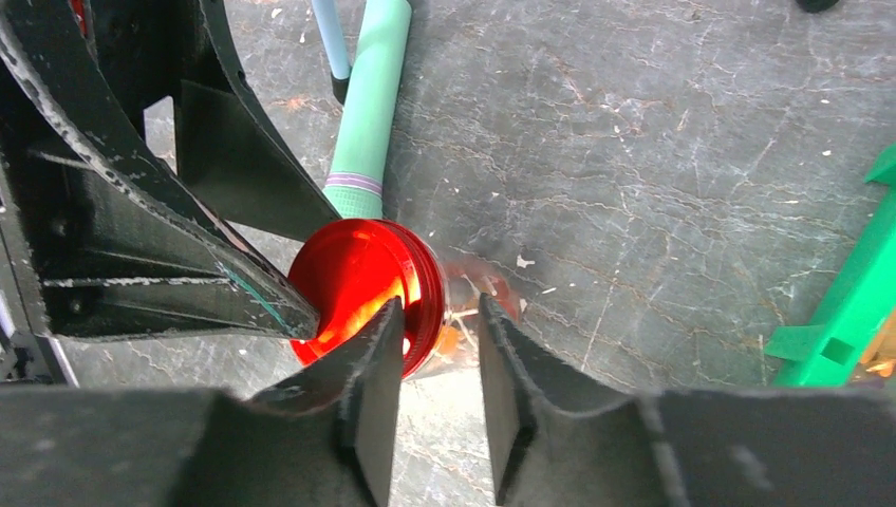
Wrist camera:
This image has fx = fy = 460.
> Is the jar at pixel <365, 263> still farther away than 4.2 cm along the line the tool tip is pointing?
No
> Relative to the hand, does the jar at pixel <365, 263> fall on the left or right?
left
